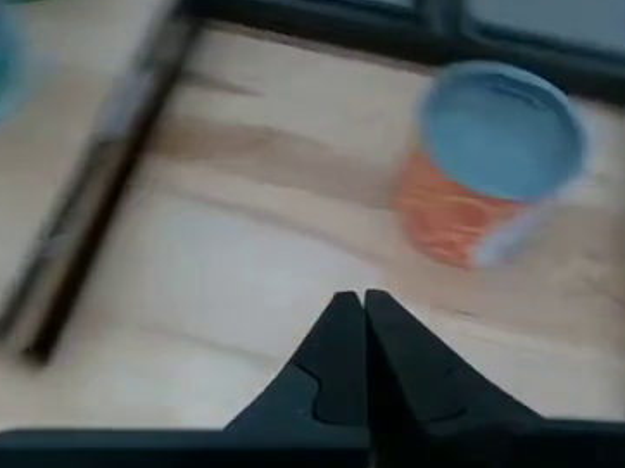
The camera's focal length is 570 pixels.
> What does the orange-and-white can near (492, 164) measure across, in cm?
My estimate is 8.9cm.
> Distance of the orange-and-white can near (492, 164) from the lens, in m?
0.222m, roughly.
